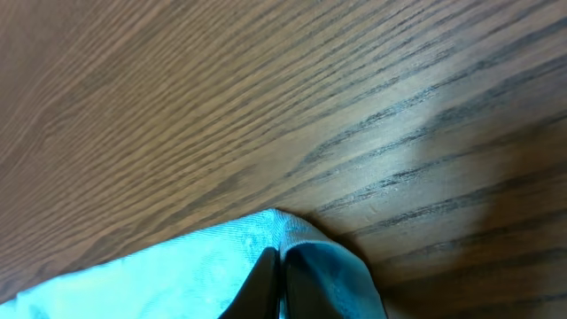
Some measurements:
I want to know how far the spot at pixel column 229, row 148 is from the camera. Answer in a sentence. From the viewpoint of this photo, the spot at pixel column 229, row 148 is 4.8 in away.
How much is the distance from the spot at pixel column 229, row 148 to the spot at pixel column 292, row 302? Answer in a sentence. The direct distance between the spot at pixel column 229, row 148 and the spot at pixel column 292, row 302 works out to 3.0 in.
How far does the spot at pixel column 341, row 120 lie from the point of view of this shot? Answer in a sentence. The distance between the lens and the spot at pixel column 341, row 120 is 3.9 in.
In this picture, how far from the camera is the spot at pixel column 123, row 144? Answer in a sentence. Seen from the camera, the spot at pixel column 123, row 144 lies at a depth of 6.3 in.
Camera distance of the spot at pixel column 507, row 276? Answer in a sentence. Looking through the camera, the spot at pixel column 507, row 276 is about 3.0 in away.
